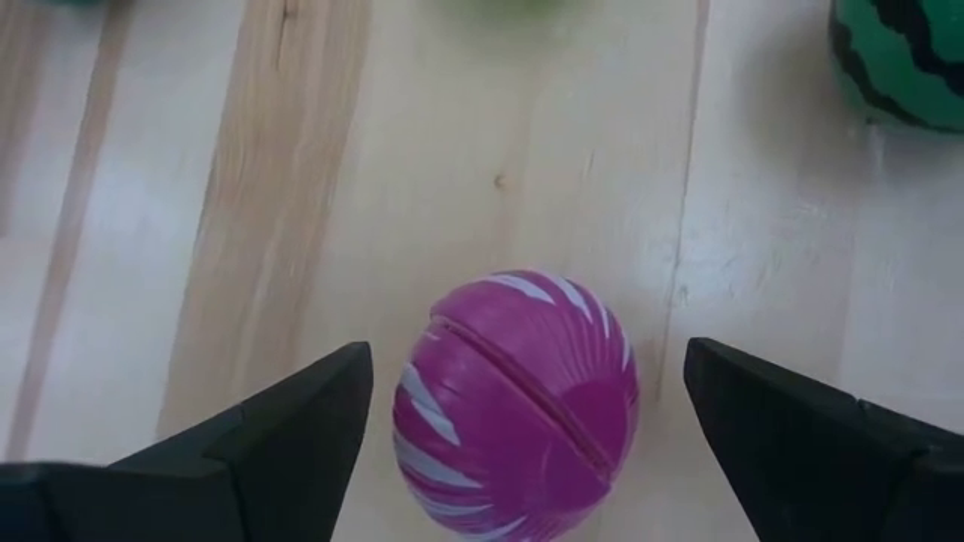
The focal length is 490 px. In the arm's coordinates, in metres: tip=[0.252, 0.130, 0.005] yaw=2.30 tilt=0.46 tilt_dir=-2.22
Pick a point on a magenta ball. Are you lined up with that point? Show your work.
Magenta ball: pixel (517, 393)
Going straight down, the gripper lands at: (531, 357)
Gap right in the image ~ -0.003 m
Gap up in the image ~ -0.004 m
Image right, in the arm's axes = (cos(yaw), sin(yaw)) = (cos(2.30), sin(2.30)) = (-0.666, 0.746)
Image up, in the arm's axes = (-sin(yaw), cos(yaw)) = (-0.746, -0.666)
Move = gap right * image right + gap up * image up = -0.003 * (-0.666, 0.746) + (-0.004) * (-0.746, -0.666) = (0.005, 0.000) m
Goal = tip + move = (0.252, 0.130) + (0.005, 0.000) = (0.257, 0.130) m
Length of the move = sqrt(0.005**2 + 0.000**2) = 0.005 m
Lined up (within 0.02 m)? 0.005 < 0.02, so yes
